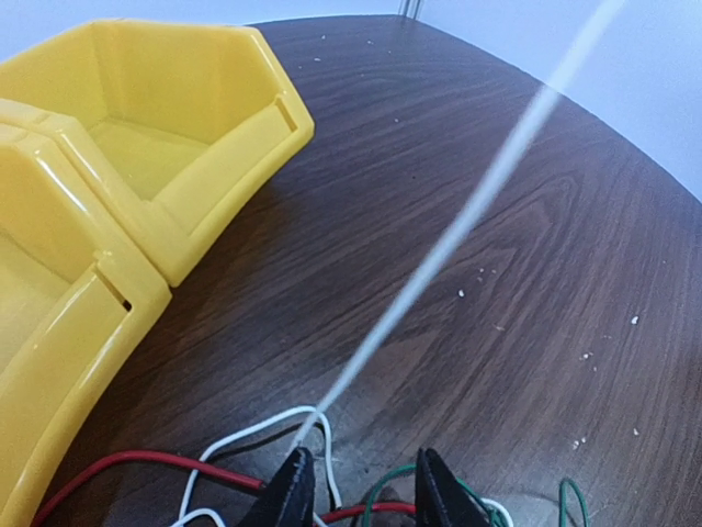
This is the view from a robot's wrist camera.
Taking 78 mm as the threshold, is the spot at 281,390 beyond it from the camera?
Yes
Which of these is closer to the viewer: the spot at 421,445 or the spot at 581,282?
spot at 421,445
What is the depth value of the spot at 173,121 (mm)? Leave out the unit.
202
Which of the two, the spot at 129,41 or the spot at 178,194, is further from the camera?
spot at 129,41
